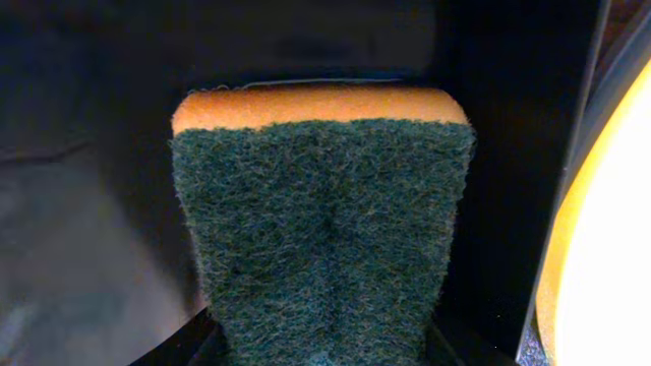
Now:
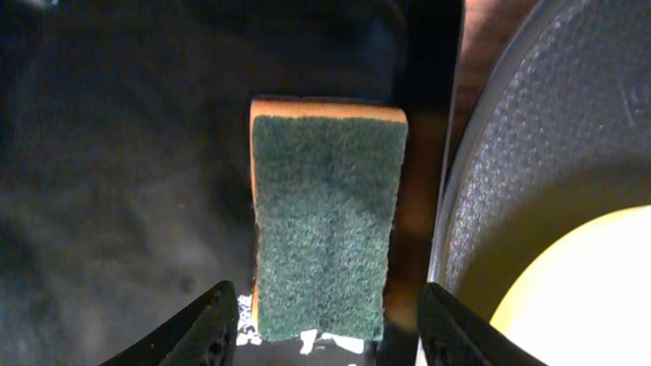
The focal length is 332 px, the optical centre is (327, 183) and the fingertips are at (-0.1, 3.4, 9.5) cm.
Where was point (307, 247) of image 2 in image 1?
[302, 334]
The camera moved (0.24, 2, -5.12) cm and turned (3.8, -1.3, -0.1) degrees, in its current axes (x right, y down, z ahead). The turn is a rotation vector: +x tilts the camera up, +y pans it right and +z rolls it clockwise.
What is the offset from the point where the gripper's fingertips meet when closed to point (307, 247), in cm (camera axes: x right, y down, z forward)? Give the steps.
Same point in image 1: (302, 334)
Lens distortion: small
Without the rotation = (302, 334) rotated by (-3.8, 1.3, 0.1) degrees = (309, 361)
Disparity in y = 361 − 247 = 114 px
Pixels from centre = 361 − 183 = 178 px
Depth = (focal length × move down − pixels from centre × move ahead) / disparity = (332 × 2 − 178 × (-5.12)) / 114 = (664 − (-911.36)) / 114 = 1575.36 / 114 = 13.8 cm
Right of the camera = (x − centre x) × depth / focal length = (307 − 327) × 13.8 / 332 = -0.8 cm
Down from the camera = (y − centre y) × depth / focal length = (247 − 183) × 13.8 / 332 = 2.7 cm
Offset = (right, down, depth) − fingertips = (-0.8, 2.7, 13.8) − (-0.1, 3.4, 9.5) = (-0.7, -0.7, 4.3) cm
Would closing now pinch that exact spot? no
